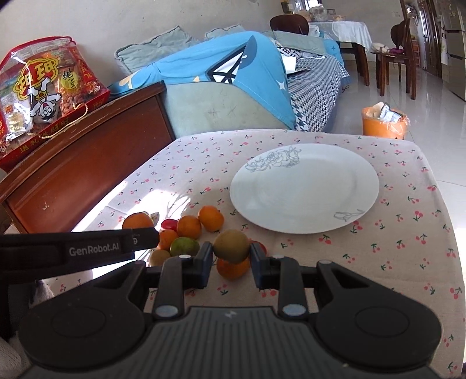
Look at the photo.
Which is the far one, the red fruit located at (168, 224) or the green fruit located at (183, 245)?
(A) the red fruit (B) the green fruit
A
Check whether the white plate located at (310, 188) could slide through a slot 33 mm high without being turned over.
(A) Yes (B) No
A
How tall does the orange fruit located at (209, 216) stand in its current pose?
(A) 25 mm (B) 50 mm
A
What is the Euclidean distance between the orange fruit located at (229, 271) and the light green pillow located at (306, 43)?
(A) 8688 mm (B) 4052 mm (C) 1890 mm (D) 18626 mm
C
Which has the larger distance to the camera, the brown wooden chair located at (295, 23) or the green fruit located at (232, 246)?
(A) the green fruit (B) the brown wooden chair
B
